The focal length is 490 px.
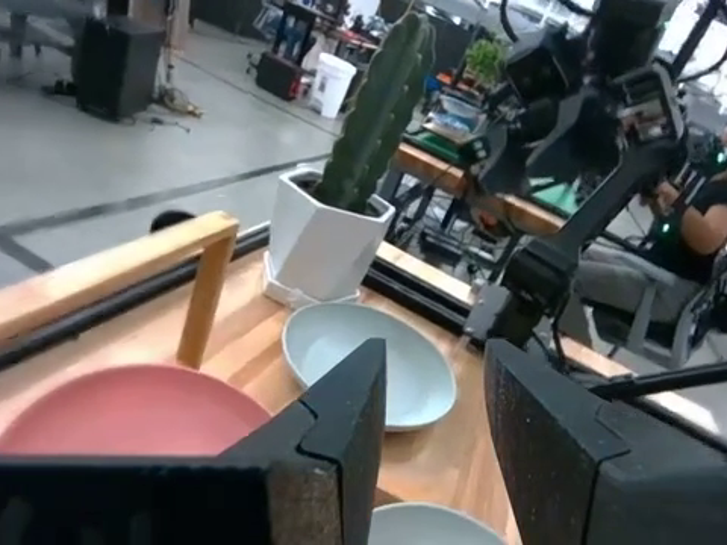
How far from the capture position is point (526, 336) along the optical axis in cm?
65.6

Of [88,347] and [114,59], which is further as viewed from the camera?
[114,59]

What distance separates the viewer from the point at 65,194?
229.5 centimetres

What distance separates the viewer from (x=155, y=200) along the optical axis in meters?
2.558

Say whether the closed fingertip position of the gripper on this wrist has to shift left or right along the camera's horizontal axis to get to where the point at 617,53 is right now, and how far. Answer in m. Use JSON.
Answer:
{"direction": "right", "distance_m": 0.196}

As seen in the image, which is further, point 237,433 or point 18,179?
point 18,179

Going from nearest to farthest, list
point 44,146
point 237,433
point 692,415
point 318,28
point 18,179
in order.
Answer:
point 237,433 < point 692,415 < point 18,179 < point 44,146 < point 318,28

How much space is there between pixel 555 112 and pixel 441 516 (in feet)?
1.118

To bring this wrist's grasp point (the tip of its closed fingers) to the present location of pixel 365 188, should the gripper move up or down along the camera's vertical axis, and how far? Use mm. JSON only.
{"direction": "up", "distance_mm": 122}

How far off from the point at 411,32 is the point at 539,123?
7.88 inches

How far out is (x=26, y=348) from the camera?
0.409 m

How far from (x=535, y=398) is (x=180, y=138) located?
368.0 cm

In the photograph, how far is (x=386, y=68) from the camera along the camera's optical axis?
533mm

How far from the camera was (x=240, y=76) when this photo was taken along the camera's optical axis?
17.460 feet

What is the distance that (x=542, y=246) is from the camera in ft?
2.068

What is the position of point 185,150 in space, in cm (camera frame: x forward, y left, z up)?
(325.7, 114.4, 79.0)

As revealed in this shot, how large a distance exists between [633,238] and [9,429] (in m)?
1.799

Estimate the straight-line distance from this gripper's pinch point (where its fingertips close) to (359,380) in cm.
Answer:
3.3

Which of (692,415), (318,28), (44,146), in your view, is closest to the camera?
(692,415)

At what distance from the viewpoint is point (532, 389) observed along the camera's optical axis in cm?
7.7

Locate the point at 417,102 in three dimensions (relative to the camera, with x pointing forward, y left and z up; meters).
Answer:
(0.568, -0.063, 0.198)

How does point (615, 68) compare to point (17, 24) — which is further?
point (17, 24)

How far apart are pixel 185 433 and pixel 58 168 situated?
8.464 feet

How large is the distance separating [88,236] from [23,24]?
214.9cm

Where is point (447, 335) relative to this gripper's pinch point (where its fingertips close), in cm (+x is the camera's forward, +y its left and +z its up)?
(57.1, -10.1, -6.8)

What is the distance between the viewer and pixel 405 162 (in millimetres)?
1668

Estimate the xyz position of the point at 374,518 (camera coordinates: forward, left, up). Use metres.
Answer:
(0.361, -0.009, -0.182)
